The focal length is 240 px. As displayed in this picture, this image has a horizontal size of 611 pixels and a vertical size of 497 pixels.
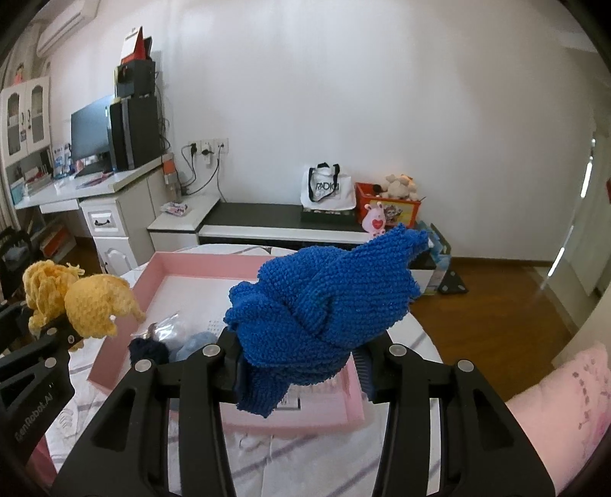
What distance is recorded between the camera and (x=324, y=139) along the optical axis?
1.207 meters

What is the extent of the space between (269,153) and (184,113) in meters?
0.597

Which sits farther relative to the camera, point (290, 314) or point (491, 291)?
point (491, 291)

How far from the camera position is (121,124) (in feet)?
2.718

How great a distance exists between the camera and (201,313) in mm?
298

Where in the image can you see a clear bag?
(168, 325)

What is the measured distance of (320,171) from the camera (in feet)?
3.884

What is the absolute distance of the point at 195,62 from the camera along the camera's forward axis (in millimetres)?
942

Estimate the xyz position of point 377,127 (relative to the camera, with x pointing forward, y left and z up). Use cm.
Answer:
(114.8, -41.9, 66.5)

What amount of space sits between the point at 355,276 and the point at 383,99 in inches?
53.20

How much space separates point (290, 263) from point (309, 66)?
131.5 centimetres

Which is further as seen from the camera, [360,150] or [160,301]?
[360,150]

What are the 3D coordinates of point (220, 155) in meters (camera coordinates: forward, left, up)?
(1.261, 0.482, 0.534)

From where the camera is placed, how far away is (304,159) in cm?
127.2

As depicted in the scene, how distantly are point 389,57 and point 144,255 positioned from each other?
1738mm

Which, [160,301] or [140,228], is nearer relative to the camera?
[160,301]

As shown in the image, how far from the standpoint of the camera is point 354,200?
3.992 ft

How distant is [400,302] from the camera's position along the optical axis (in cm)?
7.0

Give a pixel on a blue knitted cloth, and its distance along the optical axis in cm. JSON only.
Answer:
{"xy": [328, 302], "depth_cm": 7.2}
